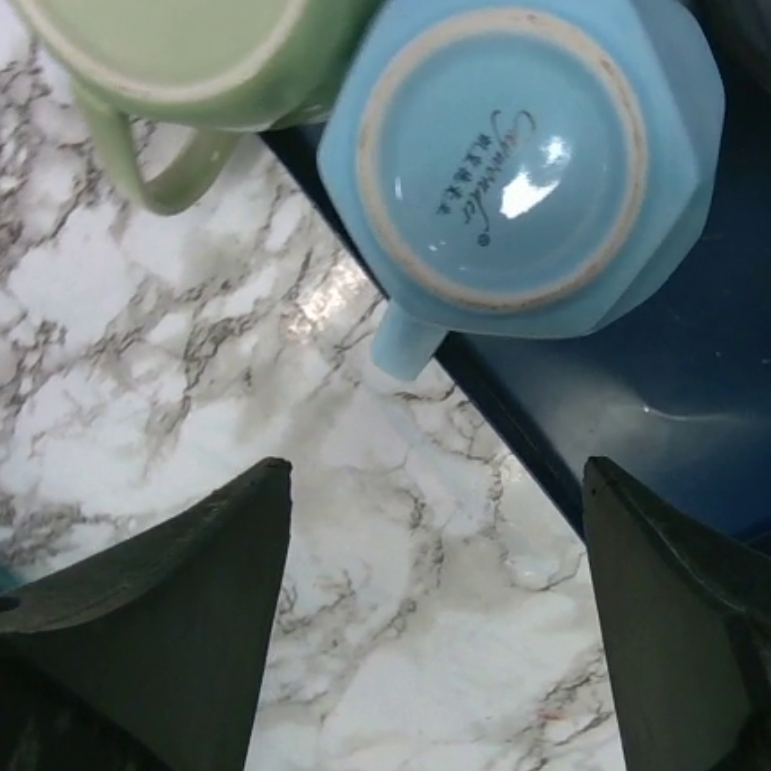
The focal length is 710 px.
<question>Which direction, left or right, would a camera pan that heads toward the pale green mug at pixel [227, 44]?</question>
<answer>Left.</answer>
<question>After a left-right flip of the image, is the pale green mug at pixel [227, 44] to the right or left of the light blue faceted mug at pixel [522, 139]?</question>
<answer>Right.</answer>
